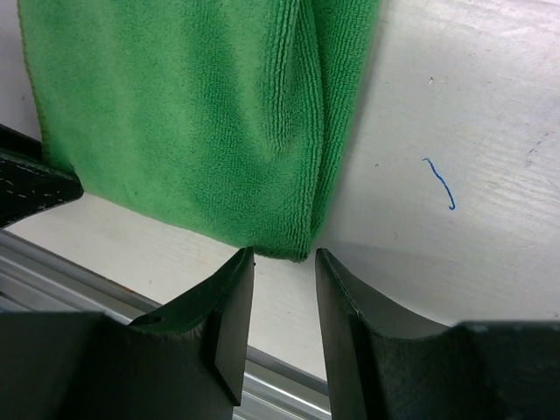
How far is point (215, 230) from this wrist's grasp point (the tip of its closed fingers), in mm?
35

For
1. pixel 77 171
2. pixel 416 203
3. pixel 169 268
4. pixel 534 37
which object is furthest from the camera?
pixel 169 268

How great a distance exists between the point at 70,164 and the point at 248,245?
0.341 feet

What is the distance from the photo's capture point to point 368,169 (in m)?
0.141

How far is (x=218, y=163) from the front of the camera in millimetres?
145

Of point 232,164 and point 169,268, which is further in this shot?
point 169,268

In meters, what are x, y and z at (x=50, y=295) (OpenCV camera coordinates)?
(-0.182, 0.061, 0.262)

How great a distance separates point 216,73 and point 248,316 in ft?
0.303

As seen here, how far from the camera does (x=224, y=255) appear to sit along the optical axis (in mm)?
187

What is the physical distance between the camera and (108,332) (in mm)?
36

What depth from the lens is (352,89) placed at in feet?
0.410

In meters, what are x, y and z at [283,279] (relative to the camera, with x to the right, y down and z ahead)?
(-0.002, 0.033, 0.180)

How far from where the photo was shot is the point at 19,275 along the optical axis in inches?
10.43

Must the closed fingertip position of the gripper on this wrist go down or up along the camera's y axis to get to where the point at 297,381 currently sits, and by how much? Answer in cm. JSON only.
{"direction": "down", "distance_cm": 8.5}

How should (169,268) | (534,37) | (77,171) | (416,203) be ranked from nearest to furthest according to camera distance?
(534,37) < (416,203) < (77,171) < (169,268)

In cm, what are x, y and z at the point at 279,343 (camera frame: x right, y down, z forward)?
(-0.4, 7.5, 20.2)

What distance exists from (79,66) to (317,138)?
0.371ft

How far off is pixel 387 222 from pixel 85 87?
0.149m

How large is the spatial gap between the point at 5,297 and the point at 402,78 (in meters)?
0.346

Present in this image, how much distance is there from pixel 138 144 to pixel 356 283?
0.116m

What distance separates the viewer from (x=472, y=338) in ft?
0.106

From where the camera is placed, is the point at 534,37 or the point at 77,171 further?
the point at 77,171

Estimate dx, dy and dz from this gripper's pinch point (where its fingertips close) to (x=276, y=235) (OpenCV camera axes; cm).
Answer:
(-0.3, -0.9, 0.0)

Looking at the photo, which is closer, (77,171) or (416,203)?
(416,203)

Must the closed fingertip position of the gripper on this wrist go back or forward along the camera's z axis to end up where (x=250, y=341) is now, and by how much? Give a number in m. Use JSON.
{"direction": "forward", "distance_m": 0.060}

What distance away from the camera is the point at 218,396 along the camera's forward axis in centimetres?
7.7

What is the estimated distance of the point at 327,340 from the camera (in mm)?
107
